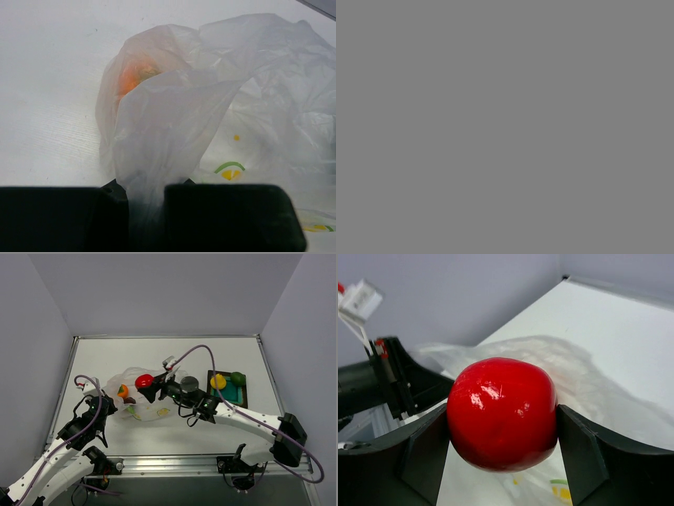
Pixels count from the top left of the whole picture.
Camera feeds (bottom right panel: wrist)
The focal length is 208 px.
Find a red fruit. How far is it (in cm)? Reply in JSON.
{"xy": [501, 412], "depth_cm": 10.6}
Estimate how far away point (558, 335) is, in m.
0.556
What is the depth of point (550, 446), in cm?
12.0
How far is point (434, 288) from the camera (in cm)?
56.3
